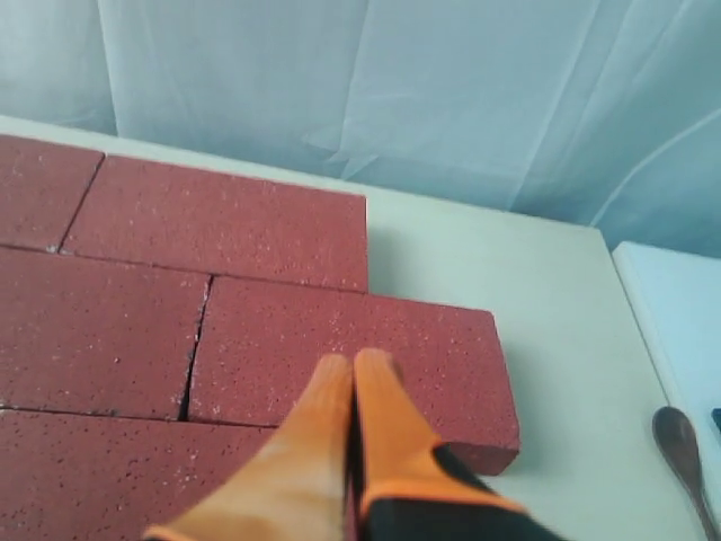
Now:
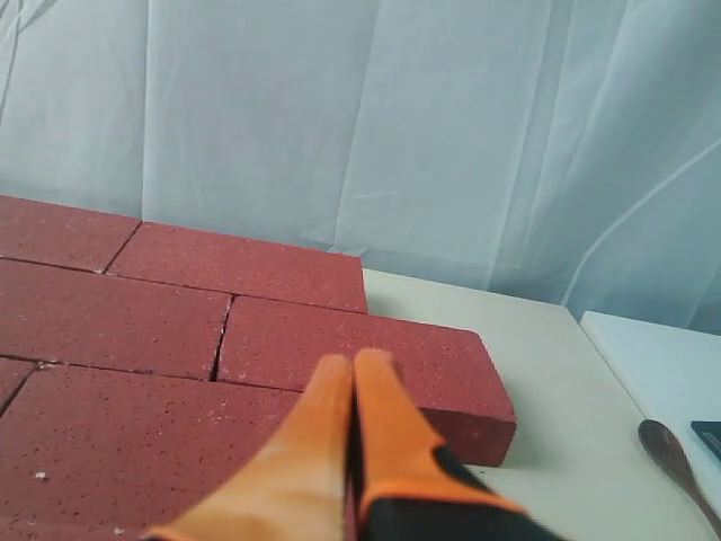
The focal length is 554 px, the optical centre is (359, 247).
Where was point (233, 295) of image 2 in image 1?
[211, 277]
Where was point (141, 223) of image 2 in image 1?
[103, 159]
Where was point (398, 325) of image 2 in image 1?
[401, 308]
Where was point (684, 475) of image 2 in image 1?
[692, 477]
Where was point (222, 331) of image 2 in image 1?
[196, 339]
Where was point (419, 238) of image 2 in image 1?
[442, 151]
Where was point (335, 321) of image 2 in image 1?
[328, 310]
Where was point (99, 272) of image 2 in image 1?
[53, 250]
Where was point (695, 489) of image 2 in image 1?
[700, 496]
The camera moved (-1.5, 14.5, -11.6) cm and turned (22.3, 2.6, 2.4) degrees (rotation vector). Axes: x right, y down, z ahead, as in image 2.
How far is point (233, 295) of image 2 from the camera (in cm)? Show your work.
Same point in image 1: (211, 277)
Lens distortion: small
Without the rotation = (211, 277) rotated by (-22.3, -2.6, -2.4) degrees = (172, 520)
Shift in y = 520 - 295 = 225 px
Pixels from centre = 520 - 247 = 273 px
Depth = (focal length * move down - pixels from centre * move ahead) / shift = (554 * 14.5 - 273 * (-11.6)) / 225 = (8033 - (-3166.8)) / 225 = 11199.8 / 225 = 49.8 cm
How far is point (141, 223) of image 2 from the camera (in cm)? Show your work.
Same point in image 1: (103, 159)
Lens distortion: small
Without the rotation = (103, 159) rotated by (-22.3, -2.6, -2.4) degrees = (67, 390)
Shift in y = 390 - 223 = 167 px
Pixels from centre = 390 - 247 = 143 px
Depth = (focal length * move down - pixels from centre * move ahead) / shift = (554 * 14.5 - 143 * (-11.6)) / 167 = (8033 - (-1658.8)) / 167 = 9691.8 / 167 = 58.0 cm
